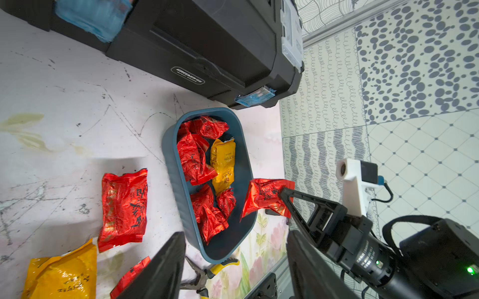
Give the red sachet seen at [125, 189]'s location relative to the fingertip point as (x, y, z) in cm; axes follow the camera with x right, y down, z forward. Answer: (-14.9, 0.5, 13.1)
